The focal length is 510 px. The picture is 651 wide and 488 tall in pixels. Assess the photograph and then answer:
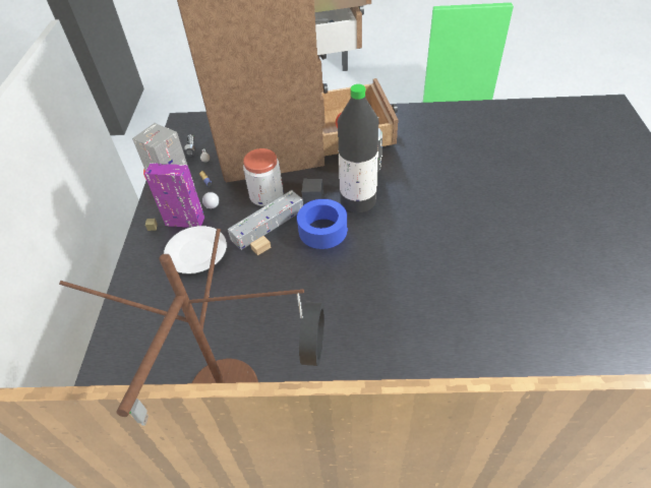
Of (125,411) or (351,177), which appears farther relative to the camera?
(351,177)

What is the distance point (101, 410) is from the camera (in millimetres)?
711

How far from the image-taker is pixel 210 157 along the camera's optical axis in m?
1.399

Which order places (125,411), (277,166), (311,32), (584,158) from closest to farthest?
(125,411)
(311,32)
(277,166)
(584,158)

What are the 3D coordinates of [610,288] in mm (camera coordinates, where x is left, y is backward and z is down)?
(-587, -1050, 91)

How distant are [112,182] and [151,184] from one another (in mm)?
586

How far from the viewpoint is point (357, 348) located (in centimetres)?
98.7

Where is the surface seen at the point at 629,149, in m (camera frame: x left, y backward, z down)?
(-0.793, -1.333, -0.246)

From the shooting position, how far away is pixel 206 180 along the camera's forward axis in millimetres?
1313

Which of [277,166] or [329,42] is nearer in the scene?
[329,42]

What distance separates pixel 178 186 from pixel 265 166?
0.200 m

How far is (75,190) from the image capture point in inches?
55.40

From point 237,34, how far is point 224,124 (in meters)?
0.220

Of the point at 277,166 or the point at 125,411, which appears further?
the point at 277,166

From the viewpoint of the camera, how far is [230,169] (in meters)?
1.297

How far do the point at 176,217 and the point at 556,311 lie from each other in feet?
2.809

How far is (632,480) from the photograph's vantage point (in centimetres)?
94.2

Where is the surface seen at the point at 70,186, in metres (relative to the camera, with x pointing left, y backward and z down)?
(0.690, -1.381, -0.156)

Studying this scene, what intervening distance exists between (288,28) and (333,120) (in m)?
0.416

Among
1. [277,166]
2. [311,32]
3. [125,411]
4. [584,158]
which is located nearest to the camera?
[125,411]

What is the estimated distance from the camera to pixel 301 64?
1.125 m

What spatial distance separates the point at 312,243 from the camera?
3.778ft

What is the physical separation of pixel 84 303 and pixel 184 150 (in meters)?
0.516
